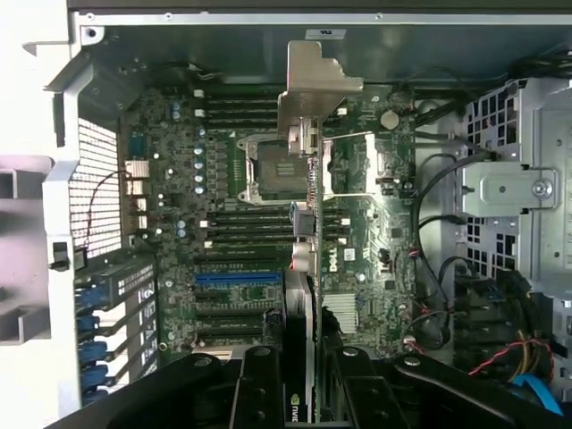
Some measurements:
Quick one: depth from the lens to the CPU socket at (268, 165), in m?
Measured from the camera, the CPU socket at (268, 165) is 0.378 metres away.
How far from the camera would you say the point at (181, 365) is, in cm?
The point at (181, 365) lies at roughly 9.6 centimetres from the camera.
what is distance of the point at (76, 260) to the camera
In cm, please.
From the lens, the point at (76, 260) is about 23.7 centimetres away.
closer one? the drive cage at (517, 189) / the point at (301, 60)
Weighing the drive cage at (517, 189) against the point at (301, 60) for camera distance, the nearer is the point at (301, 60).
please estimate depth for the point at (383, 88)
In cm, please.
The point at (383, 88) appears at a camera distance of 37.9 centimetres.
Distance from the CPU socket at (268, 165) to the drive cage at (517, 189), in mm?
Taking depth into account, the drive cage at (517, 189) and the CPU socket at (268, 165) are 236 millimetres apart.
